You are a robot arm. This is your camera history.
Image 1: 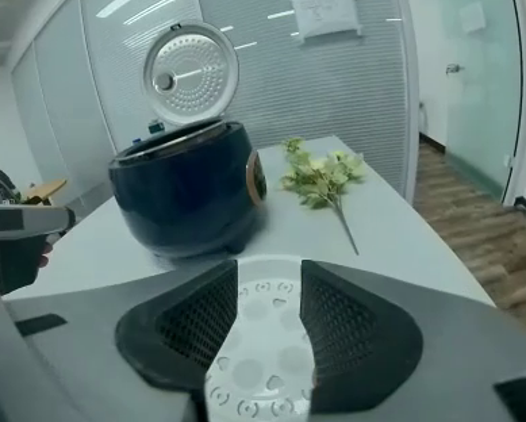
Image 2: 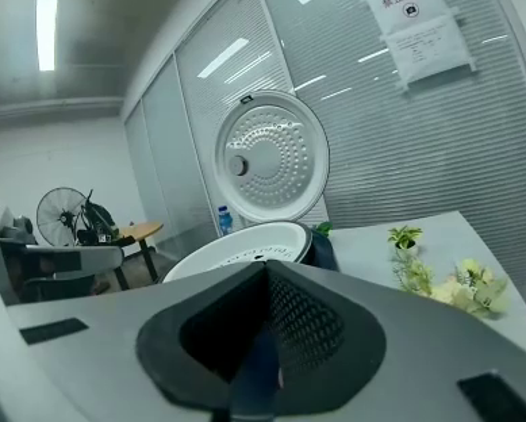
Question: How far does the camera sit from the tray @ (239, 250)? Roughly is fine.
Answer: approximately 39 centimetres

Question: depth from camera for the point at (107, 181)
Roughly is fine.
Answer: approximately 278 centimetres

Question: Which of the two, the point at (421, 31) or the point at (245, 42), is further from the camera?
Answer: the point at (245, 42)

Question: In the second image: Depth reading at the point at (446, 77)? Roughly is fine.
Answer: approximately 52 centimetres

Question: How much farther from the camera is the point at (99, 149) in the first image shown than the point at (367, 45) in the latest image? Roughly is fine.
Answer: 85 centimetres

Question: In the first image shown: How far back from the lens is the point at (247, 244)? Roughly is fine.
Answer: approximately 40 centimetres

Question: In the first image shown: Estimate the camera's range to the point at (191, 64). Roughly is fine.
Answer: approximately 39 centimetres

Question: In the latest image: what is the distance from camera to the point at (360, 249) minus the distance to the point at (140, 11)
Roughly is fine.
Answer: approximately -91 centimetres

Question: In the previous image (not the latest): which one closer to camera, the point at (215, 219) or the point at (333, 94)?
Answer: the point at (215, 219)

